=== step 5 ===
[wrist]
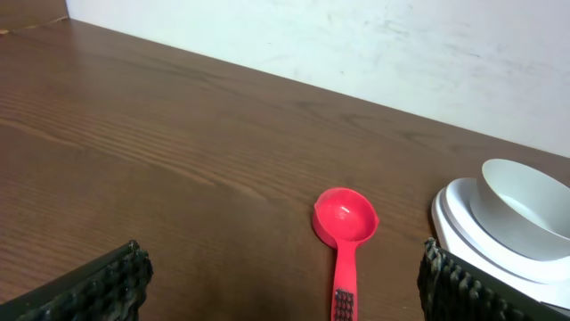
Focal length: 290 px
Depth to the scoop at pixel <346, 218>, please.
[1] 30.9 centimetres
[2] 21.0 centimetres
1
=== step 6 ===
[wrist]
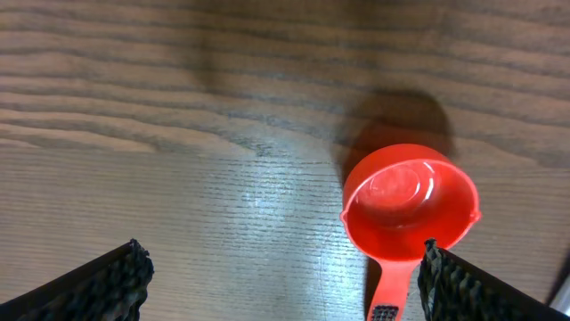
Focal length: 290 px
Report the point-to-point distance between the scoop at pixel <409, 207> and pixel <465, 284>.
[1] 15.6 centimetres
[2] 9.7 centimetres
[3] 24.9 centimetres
2
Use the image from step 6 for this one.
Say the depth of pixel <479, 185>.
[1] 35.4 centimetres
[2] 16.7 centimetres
2
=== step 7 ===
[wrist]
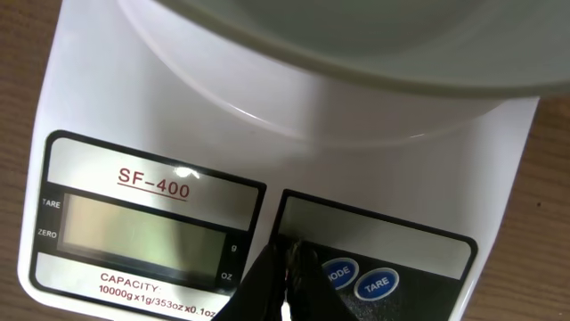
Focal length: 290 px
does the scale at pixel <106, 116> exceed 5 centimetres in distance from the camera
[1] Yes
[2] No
1
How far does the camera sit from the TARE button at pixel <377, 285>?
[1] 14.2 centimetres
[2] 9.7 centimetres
2
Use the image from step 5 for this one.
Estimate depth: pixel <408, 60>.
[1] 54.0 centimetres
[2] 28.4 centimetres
1
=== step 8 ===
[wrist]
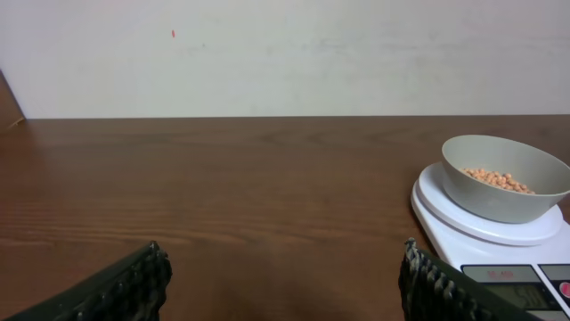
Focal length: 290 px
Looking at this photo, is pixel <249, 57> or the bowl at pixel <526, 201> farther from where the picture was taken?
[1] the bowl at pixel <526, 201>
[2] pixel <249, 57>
2
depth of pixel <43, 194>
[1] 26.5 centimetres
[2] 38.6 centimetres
2
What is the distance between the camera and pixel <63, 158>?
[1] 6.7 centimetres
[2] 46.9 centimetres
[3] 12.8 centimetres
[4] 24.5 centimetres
2
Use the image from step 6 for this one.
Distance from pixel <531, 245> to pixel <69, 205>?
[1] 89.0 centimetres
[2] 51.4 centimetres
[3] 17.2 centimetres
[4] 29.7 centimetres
4
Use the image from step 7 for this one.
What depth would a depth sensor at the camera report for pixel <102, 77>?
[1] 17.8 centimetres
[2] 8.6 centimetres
2
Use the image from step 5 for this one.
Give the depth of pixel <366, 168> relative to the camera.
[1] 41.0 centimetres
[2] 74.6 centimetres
1
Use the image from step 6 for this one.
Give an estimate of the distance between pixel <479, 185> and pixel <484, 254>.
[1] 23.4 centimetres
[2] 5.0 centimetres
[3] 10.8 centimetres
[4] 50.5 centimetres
2
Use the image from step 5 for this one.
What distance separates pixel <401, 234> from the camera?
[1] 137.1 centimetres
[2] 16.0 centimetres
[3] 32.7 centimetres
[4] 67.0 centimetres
3
